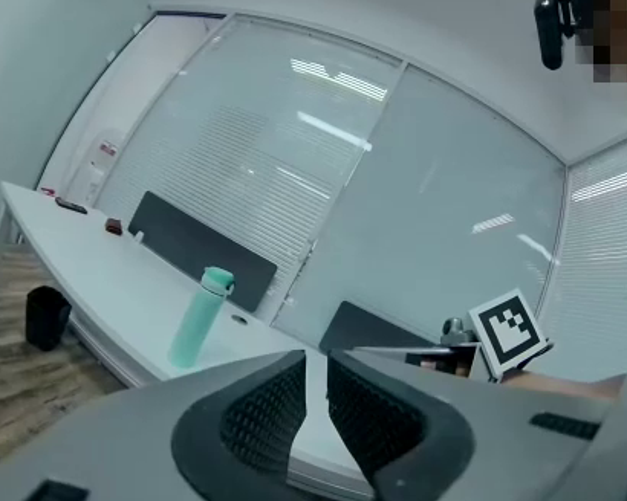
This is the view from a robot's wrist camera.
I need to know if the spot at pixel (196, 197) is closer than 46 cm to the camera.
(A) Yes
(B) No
B
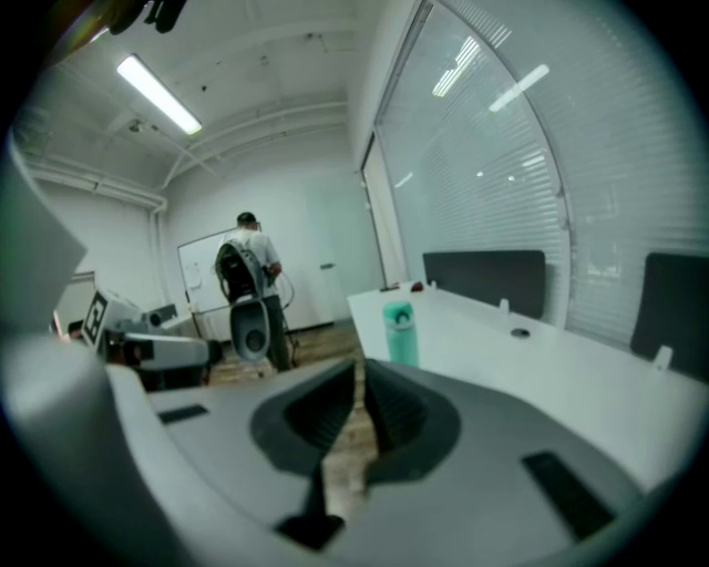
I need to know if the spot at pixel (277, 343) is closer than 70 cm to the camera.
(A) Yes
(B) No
B
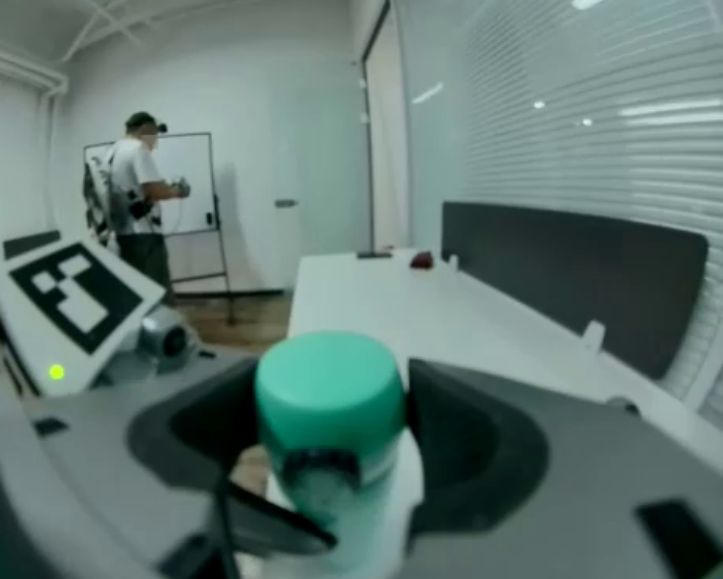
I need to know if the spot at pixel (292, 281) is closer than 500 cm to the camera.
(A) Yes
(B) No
A
